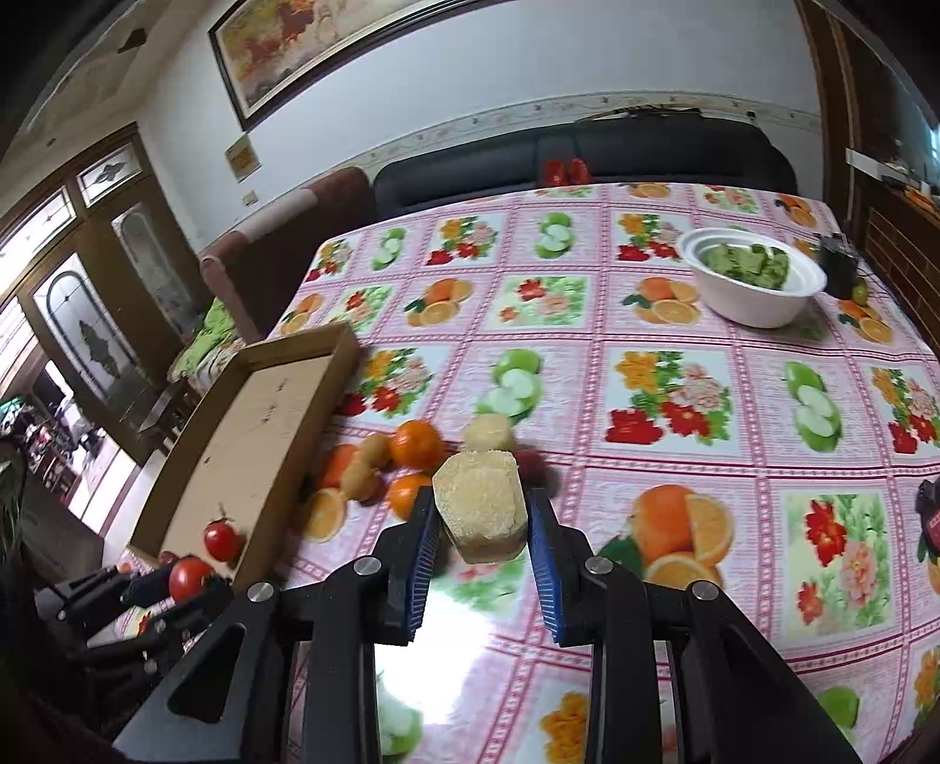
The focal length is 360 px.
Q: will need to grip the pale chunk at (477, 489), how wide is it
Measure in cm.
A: 2.6 cm.
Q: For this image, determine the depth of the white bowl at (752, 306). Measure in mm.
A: 225 mm.
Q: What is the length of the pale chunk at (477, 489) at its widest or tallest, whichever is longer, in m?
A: 0.037 m.
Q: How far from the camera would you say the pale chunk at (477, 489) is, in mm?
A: 111 mm.
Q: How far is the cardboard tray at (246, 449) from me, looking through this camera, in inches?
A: 12.6 in.
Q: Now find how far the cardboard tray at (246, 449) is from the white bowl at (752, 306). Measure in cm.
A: 49.0 cm.
